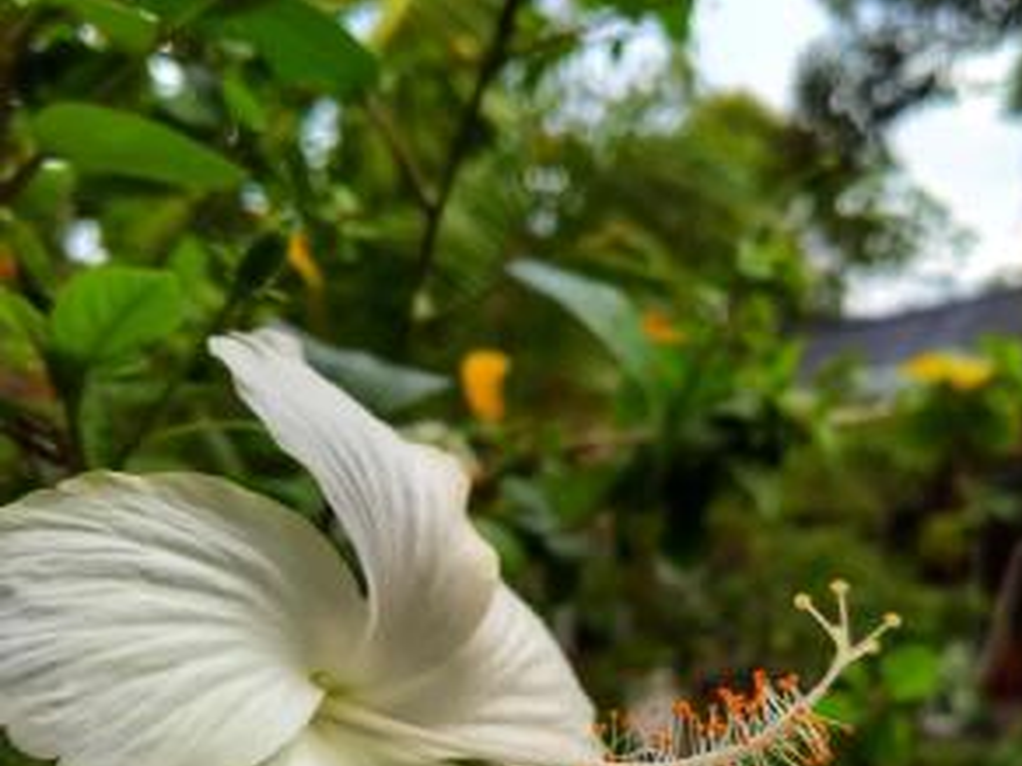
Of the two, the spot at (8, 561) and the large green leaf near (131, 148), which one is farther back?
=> The large green leaf near (131, 148).
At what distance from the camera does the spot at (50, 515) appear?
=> Roughly 45.5cm.
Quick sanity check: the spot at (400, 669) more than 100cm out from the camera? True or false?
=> False.
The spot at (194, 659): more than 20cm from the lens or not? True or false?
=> True.
